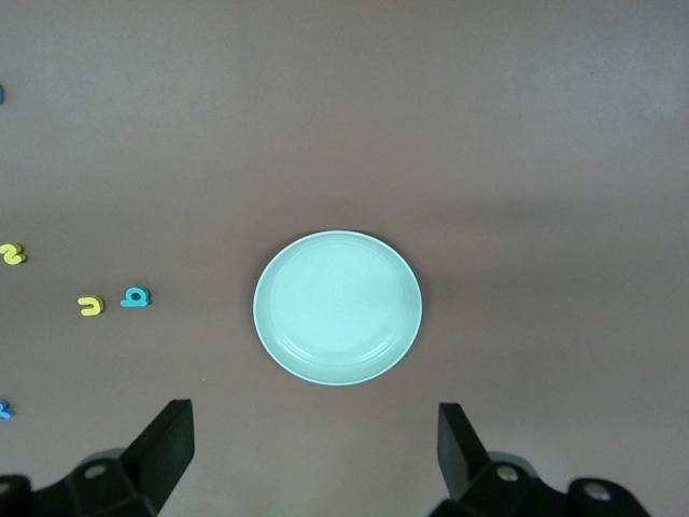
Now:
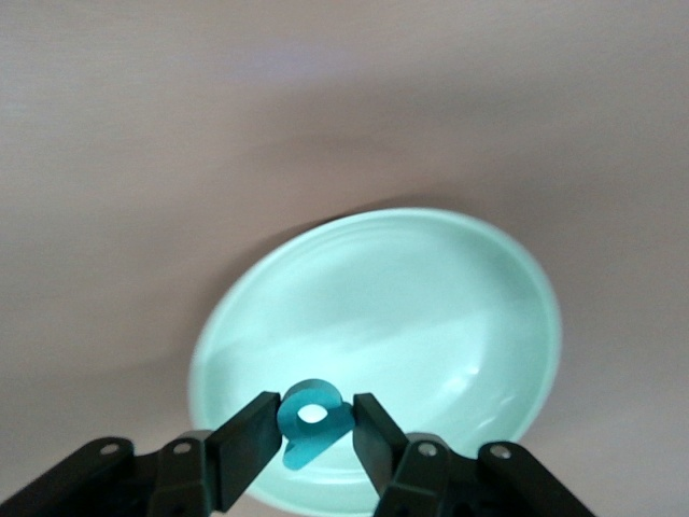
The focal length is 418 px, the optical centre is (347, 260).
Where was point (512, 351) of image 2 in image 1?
[401, 318]
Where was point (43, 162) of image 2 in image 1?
[232, 177]
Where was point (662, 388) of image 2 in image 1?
[485, 372]
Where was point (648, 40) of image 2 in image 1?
[485, 194]
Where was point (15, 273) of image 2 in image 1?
[203, 215]
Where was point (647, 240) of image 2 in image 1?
[481, 284]
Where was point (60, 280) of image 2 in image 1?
[218, 223]
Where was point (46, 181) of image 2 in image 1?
[230, 184]
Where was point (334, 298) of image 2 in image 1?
[325, 265]
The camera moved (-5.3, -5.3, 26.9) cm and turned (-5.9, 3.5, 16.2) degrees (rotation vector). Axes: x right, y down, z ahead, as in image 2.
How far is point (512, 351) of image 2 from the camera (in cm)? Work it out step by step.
Match in image 1: (401, 318)
Lens distortion: small
With the camera's turn undone = (401, 318) rotated by (5.9, -3.5, -16.2) degrees = (383, 261)
Disparity in x = 383 - 512 = -129 px
Pixels from centre = 383 - 347 = 36 px
Depth = (focal length * move right - pixels from centre * move ahead) / disparity = (418 * (-5.3) - 36 * 26.9) / (-129) = (-2215.4 - 968.4) / (-129) = -3183.8 / (-129) = 24.7 cm
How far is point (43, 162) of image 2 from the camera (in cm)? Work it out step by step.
Match in image 1: (232, 177)
Lens distortion: small
With the camera's turn undone = (232, 177) rotated by (5.9, -3.5, -16.2) degrees = (176, 171)
Disparity in x = 176 - 43 = 133 px
Pixels from centre = 176 - 347 = -171 px
Depth = (focal length * move right - pixels from centre * move ahead) / disparity = (418 * (-5.3) - (-171) * 26.9) / 133 = (-2215.4 - (-4599.9)) / 133 = 2384.5 / 133 = 17.9 cm
